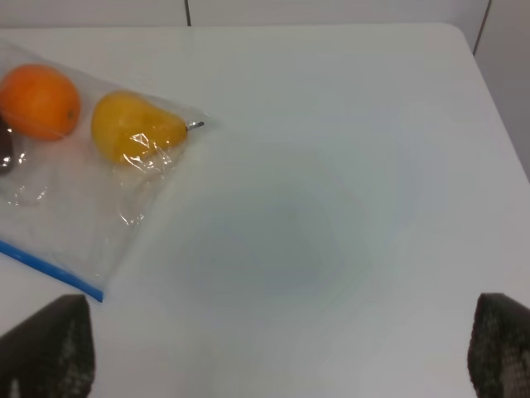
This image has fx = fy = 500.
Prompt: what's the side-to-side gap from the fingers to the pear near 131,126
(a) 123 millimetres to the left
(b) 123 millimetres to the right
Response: a

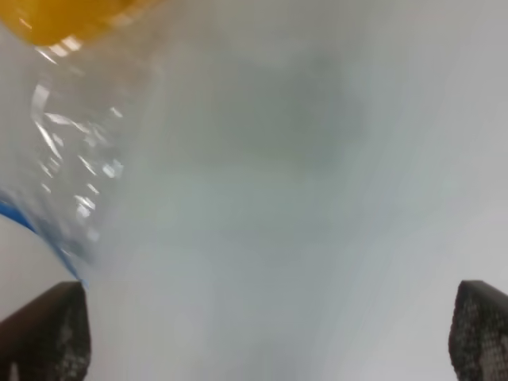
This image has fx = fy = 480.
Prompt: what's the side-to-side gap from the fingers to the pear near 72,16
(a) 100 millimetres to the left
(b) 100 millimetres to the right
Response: a

